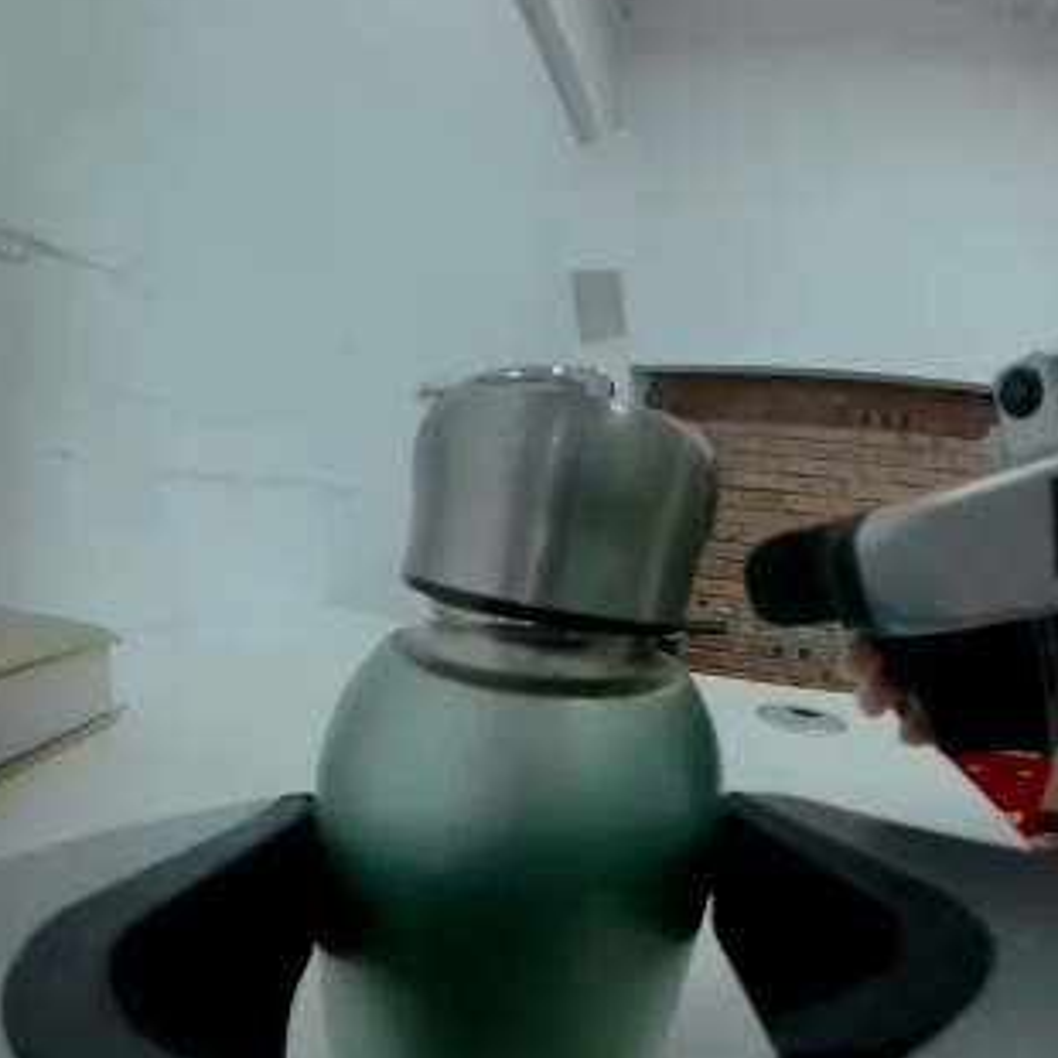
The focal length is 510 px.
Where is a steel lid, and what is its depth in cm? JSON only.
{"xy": [554, 496], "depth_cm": 8.4}
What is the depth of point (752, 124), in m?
1.454
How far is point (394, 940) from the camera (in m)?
0.082
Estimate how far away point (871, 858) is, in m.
0.069
